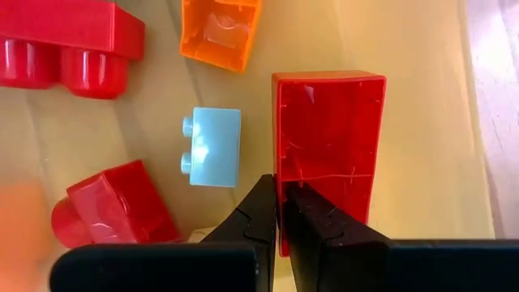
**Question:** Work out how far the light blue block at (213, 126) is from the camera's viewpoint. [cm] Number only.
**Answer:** 10.8

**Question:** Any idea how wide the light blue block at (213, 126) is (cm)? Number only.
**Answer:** 1.9

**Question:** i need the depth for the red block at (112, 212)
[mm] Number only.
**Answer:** 107

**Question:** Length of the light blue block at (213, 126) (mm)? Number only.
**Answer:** 31

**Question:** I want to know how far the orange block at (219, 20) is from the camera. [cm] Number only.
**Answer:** 11.5

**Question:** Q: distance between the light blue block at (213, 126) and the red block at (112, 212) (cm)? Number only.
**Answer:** 5.4

